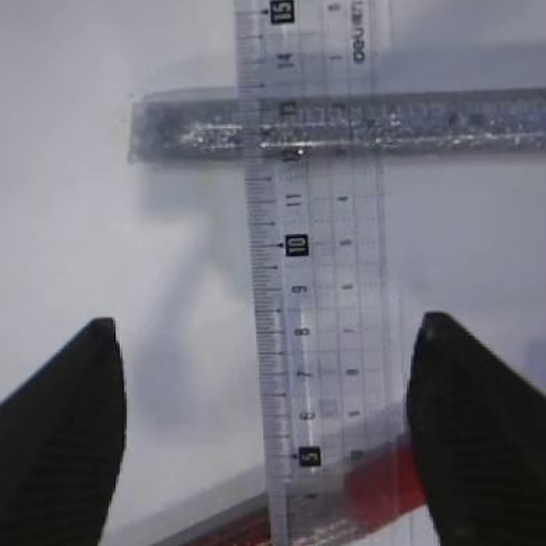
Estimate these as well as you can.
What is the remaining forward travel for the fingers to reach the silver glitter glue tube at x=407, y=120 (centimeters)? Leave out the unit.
4.0
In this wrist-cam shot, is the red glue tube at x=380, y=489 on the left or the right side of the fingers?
right
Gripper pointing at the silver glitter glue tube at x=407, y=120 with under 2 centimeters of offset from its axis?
nope
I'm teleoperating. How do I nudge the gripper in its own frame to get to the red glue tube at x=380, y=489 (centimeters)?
right: 2.8, down: 6.0, forward: 2.0
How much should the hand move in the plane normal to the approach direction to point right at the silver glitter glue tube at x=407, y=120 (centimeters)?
right: 3.2, up: 2.6
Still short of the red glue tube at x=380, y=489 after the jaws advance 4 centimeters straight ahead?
nope
